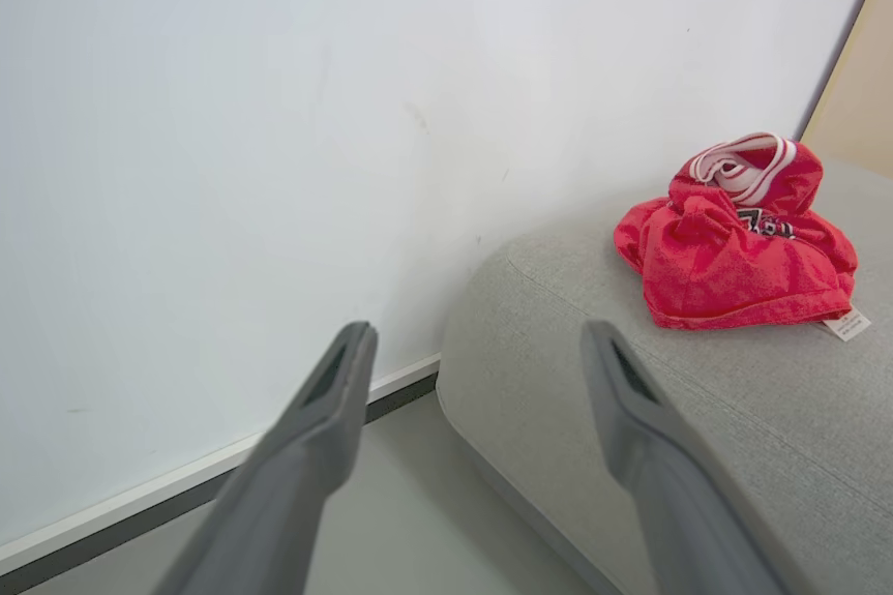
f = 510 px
Which way does the clothing travel if it's shoved inward, toward the photo's middle, right or left?
A. left
B. right
A
If I add a logo on one half, which half keeps it off the clothing, left or right?
A. left
B. right
A
